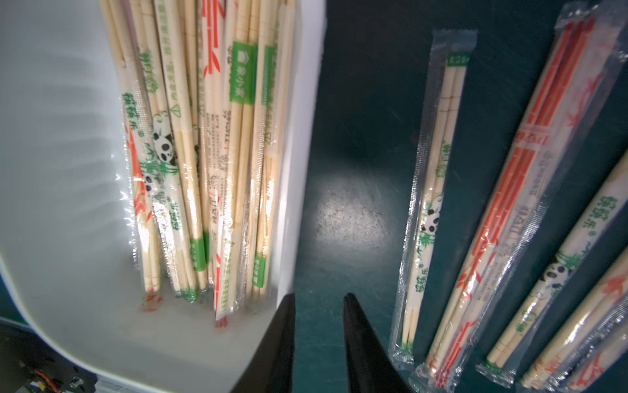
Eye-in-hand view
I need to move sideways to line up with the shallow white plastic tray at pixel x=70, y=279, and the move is 16.4 cm left.
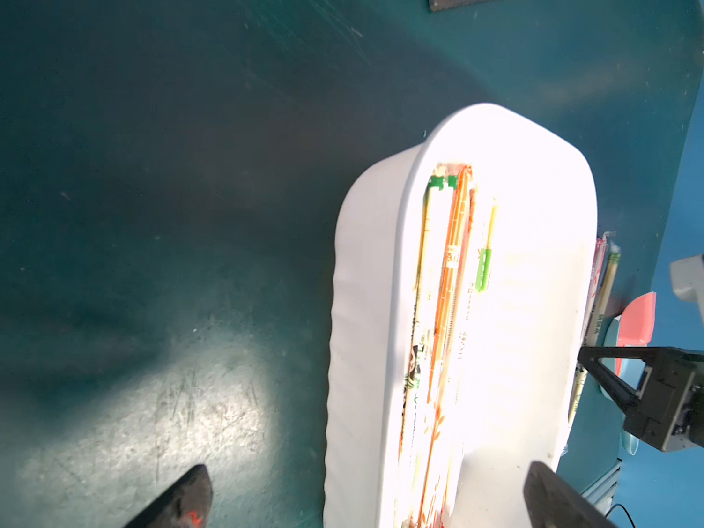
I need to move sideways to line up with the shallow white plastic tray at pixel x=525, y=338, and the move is 10.9 cm right.
